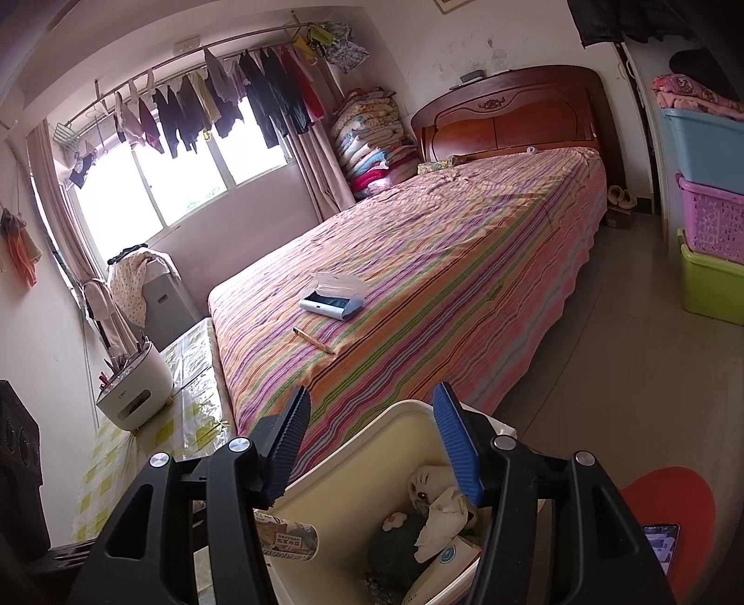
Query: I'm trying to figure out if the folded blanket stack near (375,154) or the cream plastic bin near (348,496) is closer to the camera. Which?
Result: the cream plastic bin
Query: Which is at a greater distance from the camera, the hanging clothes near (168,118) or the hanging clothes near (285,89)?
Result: the hanging clothes near (285,89)
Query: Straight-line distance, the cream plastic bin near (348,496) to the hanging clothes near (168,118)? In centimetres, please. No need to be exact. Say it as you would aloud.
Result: two hundred sixty-eight centimetres
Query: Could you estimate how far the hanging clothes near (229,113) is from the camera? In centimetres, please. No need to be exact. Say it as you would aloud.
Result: one hundred sixty-four centimetres
